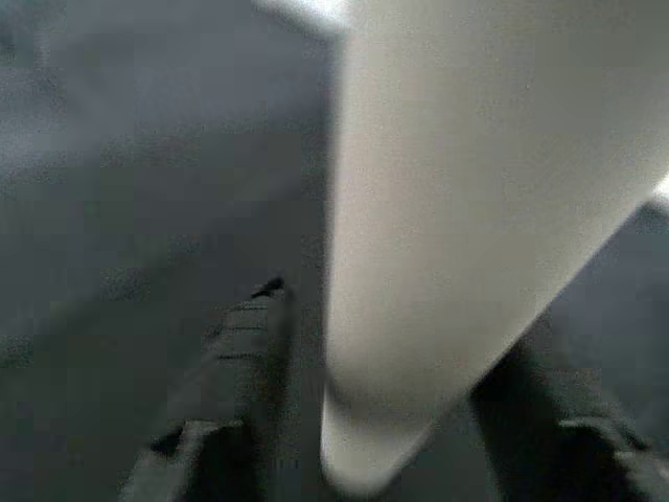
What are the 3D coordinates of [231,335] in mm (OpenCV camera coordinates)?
(-18, 16, 73)

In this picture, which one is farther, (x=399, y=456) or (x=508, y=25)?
(x=399, y=456)

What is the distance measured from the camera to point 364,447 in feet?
0.30

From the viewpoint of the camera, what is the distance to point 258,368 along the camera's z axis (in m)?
0.07

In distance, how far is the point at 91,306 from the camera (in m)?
0.17

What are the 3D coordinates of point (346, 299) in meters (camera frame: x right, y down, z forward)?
(0.001, 0.008, 0.063)

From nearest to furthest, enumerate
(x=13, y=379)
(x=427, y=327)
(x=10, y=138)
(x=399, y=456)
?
(x=427, y=327), (x=399, y=456), (x=13, y=379), (x=10, y=138)

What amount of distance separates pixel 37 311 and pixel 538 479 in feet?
0.61

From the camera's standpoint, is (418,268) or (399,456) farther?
(399,456)

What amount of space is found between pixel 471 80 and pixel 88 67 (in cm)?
35.0

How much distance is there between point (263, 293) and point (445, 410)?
43mm

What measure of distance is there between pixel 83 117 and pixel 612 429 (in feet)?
1.01

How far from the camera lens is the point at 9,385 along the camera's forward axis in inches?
5.77

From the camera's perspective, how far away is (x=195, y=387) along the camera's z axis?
0.06m

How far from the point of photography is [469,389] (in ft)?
0.26

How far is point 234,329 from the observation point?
74mm

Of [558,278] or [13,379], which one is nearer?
[558,278]

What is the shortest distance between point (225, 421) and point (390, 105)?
4.7 centimetres

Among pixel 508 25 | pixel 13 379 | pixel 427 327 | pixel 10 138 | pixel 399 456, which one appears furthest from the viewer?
pixel 10 138

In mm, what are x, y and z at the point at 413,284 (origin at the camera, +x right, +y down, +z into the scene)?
(10, 5, 54)

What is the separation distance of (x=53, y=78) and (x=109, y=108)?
0.202ft

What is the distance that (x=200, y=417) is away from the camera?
59mm

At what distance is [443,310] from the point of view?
0.182ft
